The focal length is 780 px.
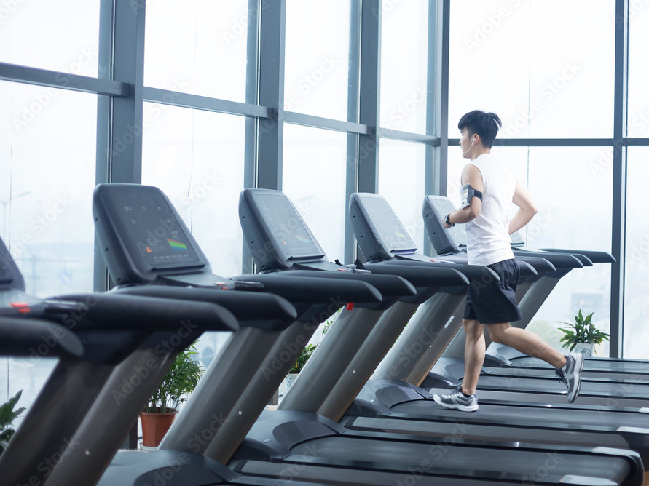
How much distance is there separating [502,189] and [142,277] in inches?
72.3

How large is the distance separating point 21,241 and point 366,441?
156cm

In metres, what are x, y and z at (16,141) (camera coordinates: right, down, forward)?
(-1.16, -0.38, 2.94)

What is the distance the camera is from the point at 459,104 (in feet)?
21.3

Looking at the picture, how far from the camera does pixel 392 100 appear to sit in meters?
5.94

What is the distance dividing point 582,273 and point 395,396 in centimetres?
311

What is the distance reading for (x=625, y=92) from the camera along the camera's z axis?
6106 mm

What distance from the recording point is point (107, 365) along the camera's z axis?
1770 mm

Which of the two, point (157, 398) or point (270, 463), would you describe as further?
point (157, 398)

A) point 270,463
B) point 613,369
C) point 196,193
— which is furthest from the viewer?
point 613,369

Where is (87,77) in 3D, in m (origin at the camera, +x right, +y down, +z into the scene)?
(-0.94, -0.66, 3.09)

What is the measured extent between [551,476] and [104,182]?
212 centimetres

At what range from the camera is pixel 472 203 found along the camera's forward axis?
336 centimetres

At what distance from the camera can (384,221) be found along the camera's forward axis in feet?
12.1

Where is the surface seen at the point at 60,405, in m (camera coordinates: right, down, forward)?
(-0.60, 0.37, 1.77)

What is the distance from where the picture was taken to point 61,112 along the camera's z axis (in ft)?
10.2

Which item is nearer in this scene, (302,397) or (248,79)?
(302,397)

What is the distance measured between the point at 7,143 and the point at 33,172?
0.51ft

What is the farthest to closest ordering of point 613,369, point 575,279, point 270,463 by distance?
point 575,279 → point 613,369 → point 270,463

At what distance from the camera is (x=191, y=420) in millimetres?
2585

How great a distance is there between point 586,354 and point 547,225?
1.11 meters

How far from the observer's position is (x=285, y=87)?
4.59 meters

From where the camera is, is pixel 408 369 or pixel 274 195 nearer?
pixel 274 195
